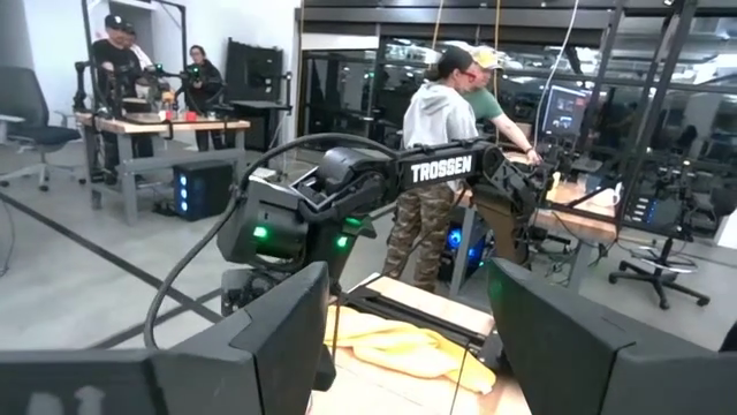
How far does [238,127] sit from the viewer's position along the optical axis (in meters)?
3.580

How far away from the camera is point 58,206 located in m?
3.173

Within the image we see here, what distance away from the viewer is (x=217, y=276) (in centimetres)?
244.8

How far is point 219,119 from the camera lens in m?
3.476

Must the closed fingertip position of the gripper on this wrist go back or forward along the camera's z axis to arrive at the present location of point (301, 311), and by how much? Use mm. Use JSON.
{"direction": "back", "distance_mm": 31}

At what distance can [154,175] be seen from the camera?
3300mm

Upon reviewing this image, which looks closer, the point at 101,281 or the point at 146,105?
the point at 101,281

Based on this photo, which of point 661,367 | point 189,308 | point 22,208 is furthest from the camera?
point 22,208

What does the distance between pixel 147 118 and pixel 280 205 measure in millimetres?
3282

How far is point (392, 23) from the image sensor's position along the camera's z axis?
479.8 cm

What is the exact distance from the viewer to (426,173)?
0.414m

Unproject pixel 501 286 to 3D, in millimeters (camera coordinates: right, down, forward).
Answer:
(33, 19, 96)

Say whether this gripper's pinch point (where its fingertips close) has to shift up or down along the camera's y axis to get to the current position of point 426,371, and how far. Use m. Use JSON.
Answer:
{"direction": "down", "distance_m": 0.269}

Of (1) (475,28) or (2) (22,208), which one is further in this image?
(1) (475,28)

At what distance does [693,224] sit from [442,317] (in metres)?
1.310

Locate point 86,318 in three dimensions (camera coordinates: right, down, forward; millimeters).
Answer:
(-1485, 559, 1919)

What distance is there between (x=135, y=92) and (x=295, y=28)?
8.536 ft

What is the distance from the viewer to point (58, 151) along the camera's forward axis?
3861mm

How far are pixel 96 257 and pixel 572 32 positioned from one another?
15.473 ft

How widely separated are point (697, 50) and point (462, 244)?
3.465 metres

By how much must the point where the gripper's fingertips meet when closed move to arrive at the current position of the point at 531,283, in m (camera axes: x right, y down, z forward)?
(0.027, -0.002, -0.023)

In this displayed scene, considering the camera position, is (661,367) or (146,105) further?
(146,105)

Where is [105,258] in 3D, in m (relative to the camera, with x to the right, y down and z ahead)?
(-1.801, 0.321, 2.492)

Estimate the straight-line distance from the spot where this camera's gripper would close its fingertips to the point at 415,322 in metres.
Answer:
0.741

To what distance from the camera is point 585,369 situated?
0.064 meters

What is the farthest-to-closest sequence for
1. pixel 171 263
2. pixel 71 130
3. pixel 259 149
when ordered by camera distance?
pixel 259 149 > pixel 71 130 > pixel 171 263
